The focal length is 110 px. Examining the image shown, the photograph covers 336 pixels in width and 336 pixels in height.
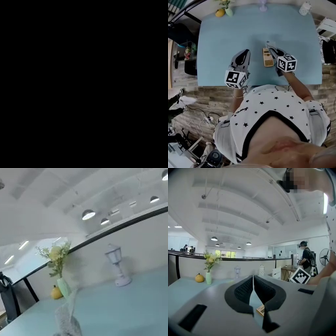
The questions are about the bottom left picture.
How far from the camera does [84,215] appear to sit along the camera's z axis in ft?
12.43

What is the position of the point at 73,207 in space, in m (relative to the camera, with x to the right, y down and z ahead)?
(-0.438, -1.978, 5.044)

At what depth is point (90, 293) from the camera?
0.51 metres

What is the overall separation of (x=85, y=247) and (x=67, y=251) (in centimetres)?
10.7

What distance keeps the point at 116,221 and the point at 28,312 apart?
18.906 ft

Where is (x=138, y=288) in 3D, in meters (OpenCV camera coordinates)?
(0.206, 0.126, 0.379)

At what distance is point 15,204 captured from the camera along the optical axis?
10.393 ft

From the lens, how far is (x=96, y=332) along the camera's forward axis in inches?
8.95

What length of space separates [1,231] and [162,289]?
11.306 feet

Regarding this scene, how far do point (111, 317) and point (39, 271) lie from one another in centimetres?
66.8

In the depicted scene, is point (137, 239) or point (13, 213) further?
point (13, 213)

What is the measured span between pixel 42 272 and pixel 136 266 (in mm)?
628

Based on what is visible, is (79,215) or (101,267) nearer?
(101,267)

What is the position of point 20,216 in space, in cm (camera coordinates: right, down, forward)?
(-192.0, -121.5, 327.2)

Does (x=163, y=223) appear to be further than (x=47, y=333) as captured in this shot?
Yes

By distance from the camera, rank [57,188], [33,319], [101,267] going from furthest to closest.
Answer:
[57,188] → [101,267] → [33,319]

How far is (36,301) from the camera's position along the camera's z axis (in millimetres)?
871

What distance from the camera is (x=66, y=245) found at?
599 mm

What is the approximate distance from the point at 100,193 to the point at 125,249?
5.11 m

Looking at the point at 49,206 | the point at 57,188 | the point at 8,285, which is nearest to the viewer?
the point at 8,285

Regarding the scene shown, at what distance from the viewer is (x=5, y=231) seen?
2722mm

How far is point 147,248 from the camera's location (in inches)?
20.35

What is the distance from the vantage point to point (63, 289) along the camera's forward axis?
22.38 inches
